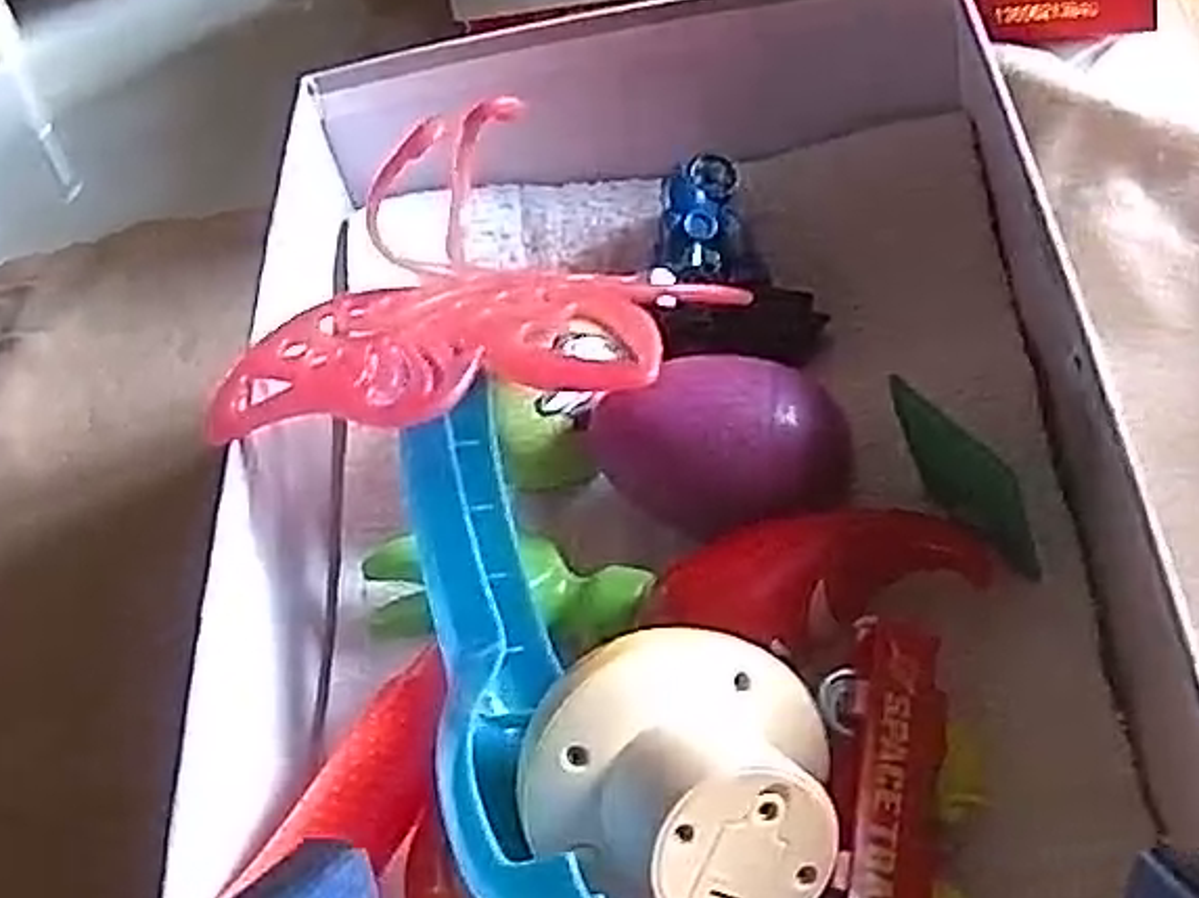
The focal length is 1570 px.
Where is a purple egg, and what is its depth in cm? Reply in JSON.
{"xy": [720, 449], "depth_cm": 37.2}
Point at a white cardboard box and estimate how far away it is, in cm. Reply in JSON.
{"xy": [815, 61], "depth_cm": 44.6}
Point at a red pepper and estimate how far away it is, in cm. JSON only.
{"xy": [766, 580], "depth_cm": 35.1}
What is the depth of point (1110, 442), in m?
0.319
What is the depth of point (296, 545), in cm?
36.9
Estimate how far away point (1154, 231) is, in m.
0.489
